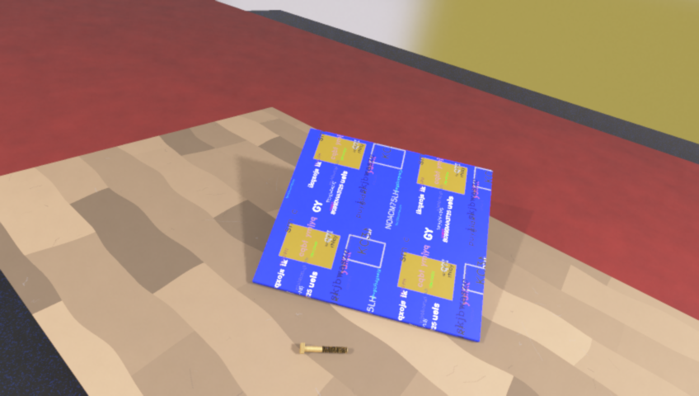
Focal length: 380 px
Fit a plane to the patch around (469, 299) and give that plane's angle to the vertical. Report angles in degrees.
62
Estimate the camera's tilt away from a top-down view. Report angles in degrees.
56
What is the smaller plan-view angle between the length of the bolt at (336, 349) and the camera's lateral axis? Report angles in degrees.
3
